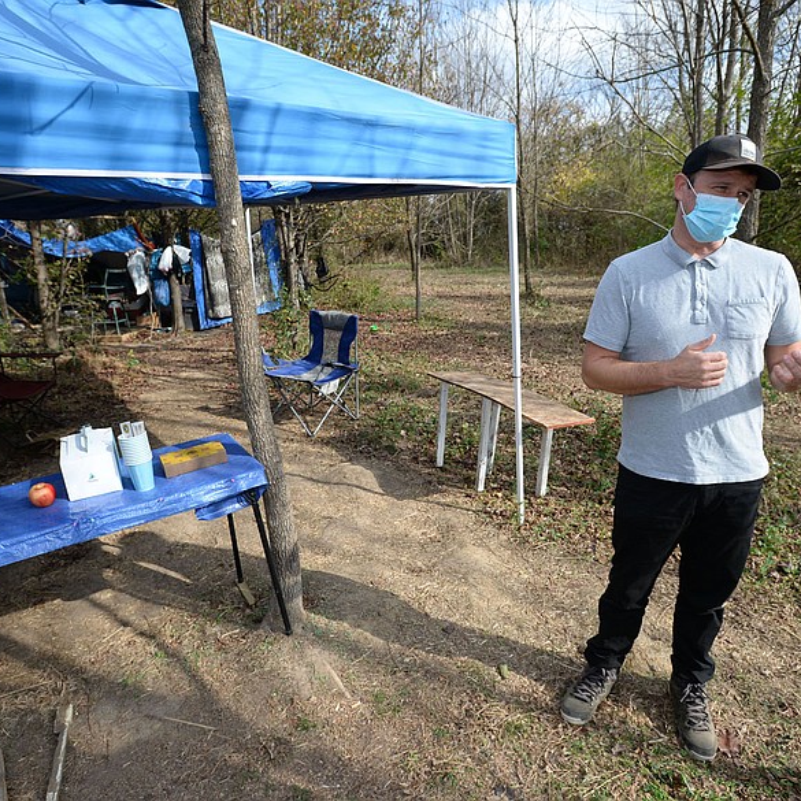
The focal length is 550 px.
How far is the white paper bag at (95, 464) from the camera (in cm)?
227.0
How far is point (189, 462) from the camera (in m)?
2.51
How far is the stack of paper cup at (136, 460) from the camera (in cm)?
227.5
